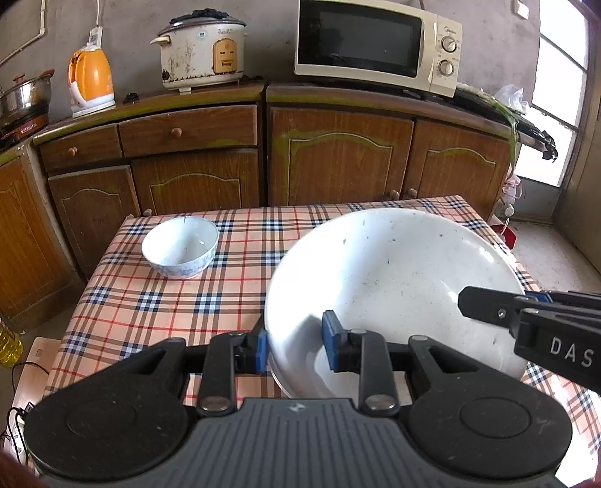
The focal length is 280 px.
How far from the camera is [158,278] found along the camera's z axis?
43.9cm

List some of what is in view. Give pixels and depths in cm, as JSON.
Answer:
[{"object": "plaid table", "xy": [150, 300], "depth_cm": 40.1}]

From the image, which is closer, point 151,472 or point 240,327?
point 151,472

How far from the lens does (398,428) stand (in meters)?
0.050

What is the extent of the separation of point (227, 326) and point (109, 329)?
0.189 meters

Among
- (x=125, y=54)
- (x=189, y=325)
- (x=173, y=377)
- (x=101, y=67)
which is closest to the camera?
(x=173, y=377)

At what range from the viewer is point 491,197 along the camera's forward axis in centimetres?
76.8

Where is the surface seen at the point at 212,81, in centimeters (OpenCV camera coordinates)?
(-25.2, -50.8, 67.6)

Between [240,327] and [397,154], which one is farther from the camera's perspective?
[397,154]

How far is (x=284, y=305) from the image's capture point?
0.146 m

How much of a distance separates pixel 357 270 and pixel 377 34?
2.307ft

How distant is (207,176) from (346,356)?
709 mm

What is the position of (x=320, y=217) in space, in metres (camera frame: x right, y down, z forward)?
(0.047, -0.083, 0.605)

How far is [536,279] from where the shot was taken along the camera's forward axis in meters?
1.104

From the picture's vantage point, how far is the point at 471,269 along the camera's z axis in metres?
0.160

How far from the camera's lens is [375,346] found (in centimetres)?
9.1

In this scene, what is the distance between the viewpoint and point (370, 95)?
23.34 inches

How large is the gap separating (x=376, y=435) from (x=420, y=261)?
154 millimetres
